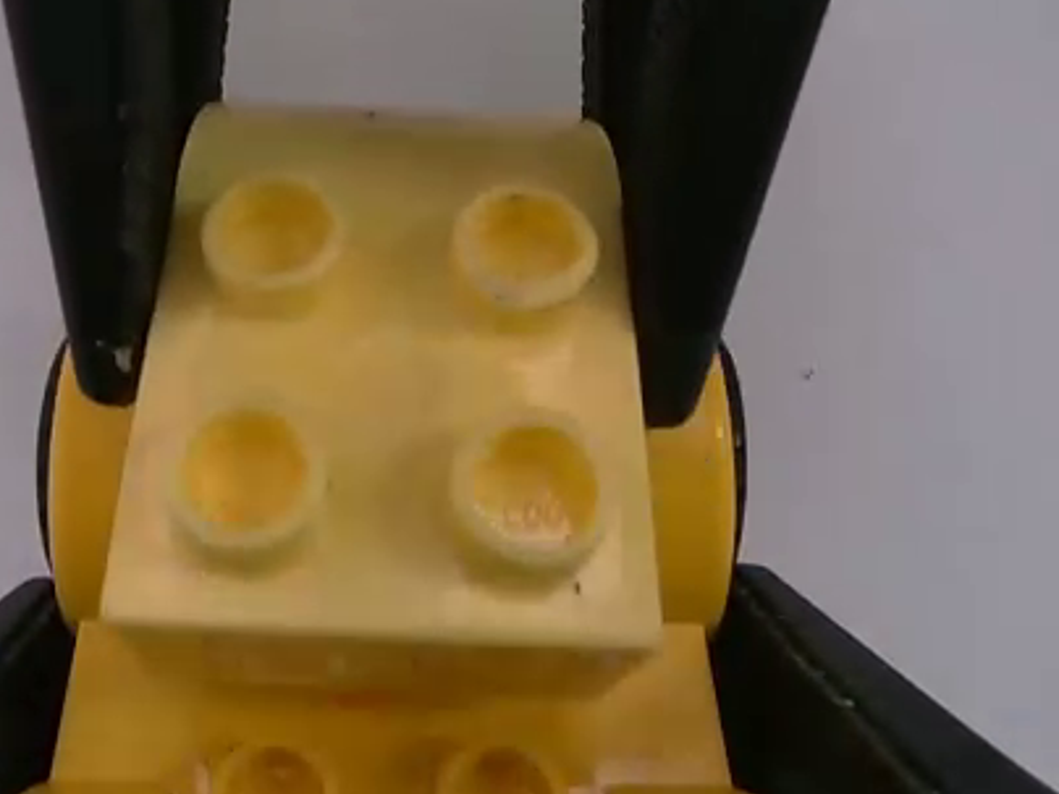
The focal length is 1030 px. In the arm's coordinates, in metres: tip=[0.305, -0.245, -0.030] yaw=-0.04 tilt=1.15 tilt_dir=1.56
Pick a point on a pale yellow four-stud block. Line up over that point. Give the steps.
Pale yellow four-stud block: pixel (386, 381)
Spot straight below the gripper: (397, 630)
Offset right in the picture ≈ 0.002 m
Offset up in the picture ≈ 0.006 m
Picture right, in the arm's axes = (cos(yaw), sin(yaw)) = (cos(-0.04), sin(-0.04)) = (0.999, -0.040)
Picture up, in the arm's axes = (-sin(yaw), cos(yaw)) = (0.040, 0.999)
Move = offset right × picture right + offset up × picture up = 0.002 × (0.999, -0.040) + 0.006 × (0.040, 0.999) = (0.002, 0.006) m
New position = tip + move = (0.305, -0.245) + (0.002, 0.006) = (0.307, -0.239) m
Distance to move = √(0.002² + 0.006²) = 0.006 m
Lined up already (within 0.02 m)? 0.006 < 0.02, so yes
